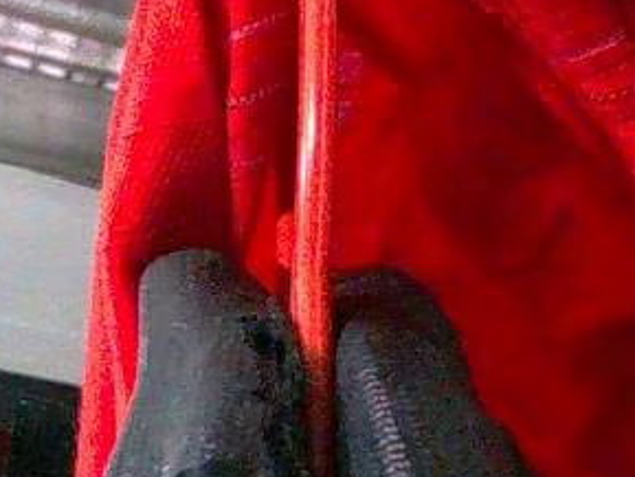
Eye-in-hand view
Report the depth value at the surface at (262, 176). 10.8cm
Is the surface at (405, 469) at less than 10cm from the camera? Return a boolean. True
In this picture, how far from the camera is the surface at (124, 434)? 6.6cm
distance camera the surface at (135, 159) 10.9cm
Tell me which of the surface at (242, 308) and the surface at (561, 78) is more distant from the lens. The surface at (561, 78)
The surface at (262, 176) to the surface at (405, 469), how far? 5.0cm
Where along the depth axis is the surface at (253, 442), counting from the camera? 6.4cm
